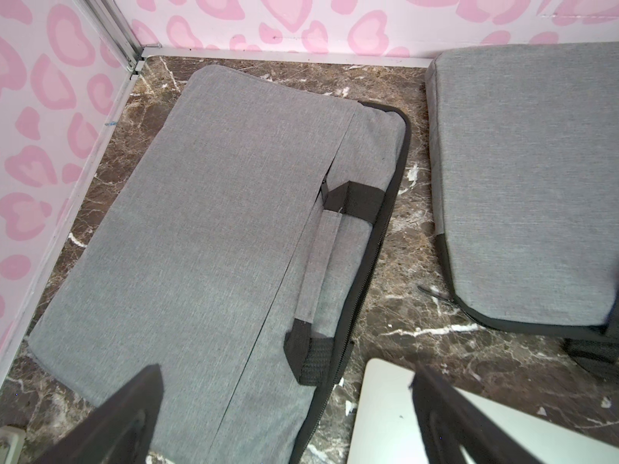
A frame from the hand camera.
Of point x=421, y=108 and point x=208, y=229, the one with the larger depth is point x=421, y=108.
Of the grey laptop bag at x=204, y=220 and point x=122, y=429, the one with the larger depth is the grey laptop bag at x=204, y=220.
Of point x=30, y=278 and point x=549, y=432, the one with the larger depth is point x=30, y=278.
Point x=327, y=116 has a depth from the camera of 0.313m.
